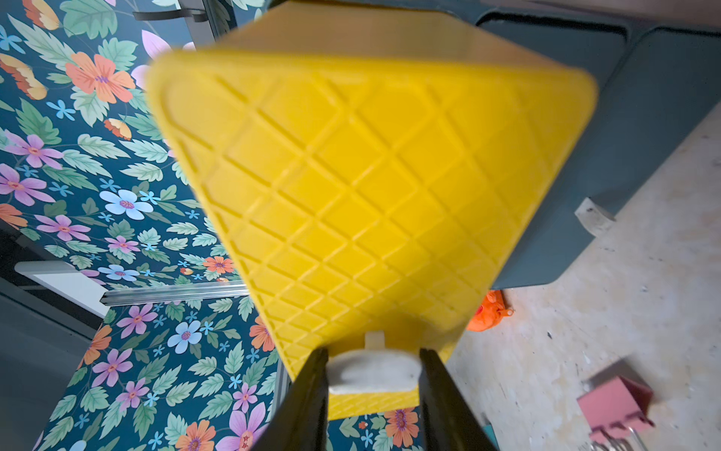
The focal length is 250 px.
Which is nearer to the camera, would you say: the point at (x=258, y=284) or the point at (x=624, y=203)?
the point at (x=258, y=284)
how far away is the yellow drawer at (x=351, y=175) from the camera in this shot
approx. 2.1 inches
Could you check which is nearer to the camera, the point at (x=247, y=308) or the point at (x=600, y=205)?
the point at (x=600, y=205)
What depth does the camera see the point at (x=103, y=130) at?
approx. 17.7 inches
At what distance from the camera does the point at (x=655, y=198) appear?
approx. 6.4 inches
